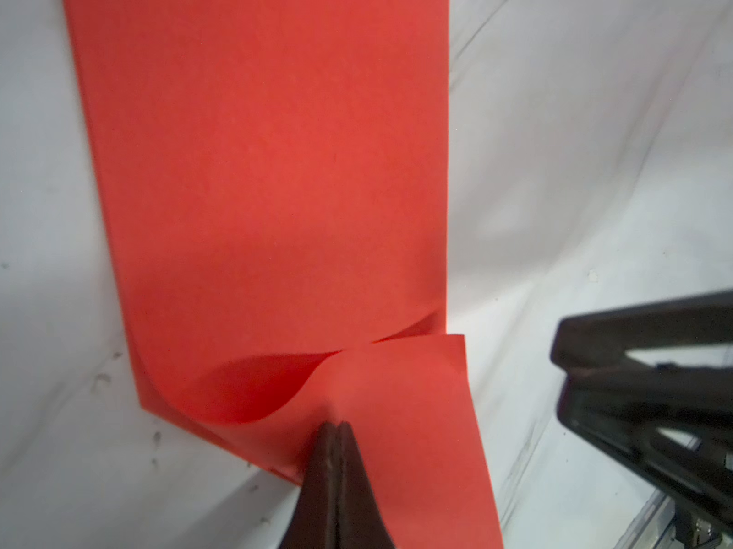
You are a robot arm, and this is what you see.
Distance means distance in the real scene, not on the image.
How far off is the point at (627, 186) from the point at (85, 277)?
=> 253 millimetres
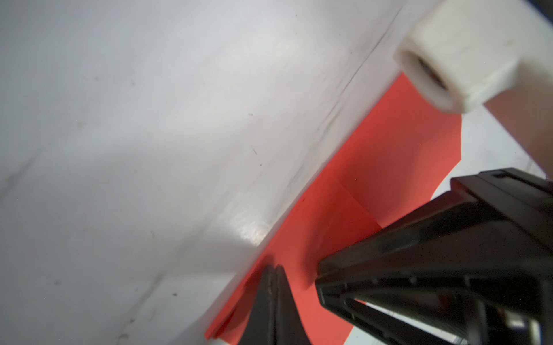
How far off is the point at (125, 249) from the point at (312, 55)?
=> 113 millimetres
